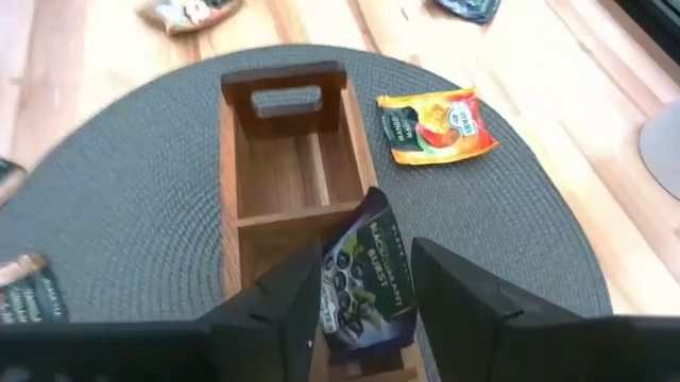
How far is the spot at pixel 442,123 from where the picture was taken? In cm, please. Number only. -> 24.6
What's the z-distance of the spot at pixel 475,256 from the camera? In cm, please. Number only. -> 20.8
How far from the camera would you say the spot at pixel 651,175 is? In cm, please. Number only. -> 24.0
Is the spot at pixel 553,268 at less than 9cm from the camera? -> no
